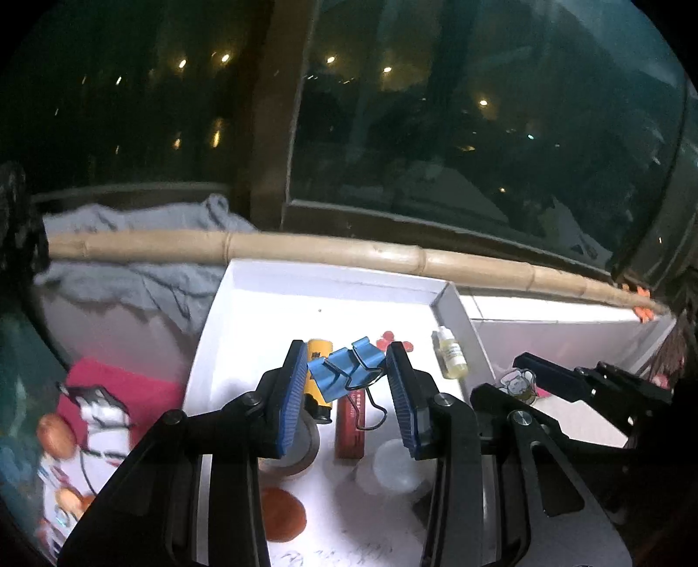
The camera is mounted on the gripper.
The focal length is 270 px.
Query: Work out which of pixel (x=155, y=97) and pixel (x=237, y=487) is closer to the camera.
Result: Pixel (x=237, y=487)
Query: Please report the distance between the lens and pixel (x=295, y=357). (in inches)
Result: About 4.2 in
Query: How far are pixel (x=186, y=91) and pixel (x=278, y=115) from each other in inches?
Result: About 6.0 in
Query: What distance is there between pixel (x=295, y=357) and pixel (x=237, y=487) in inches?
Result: About 2.5 in
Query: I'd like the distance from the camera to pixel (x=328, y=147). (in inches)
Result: About 11.4 in
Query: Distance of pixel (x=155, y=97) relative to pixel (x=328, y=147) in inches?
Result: About 10.4 in
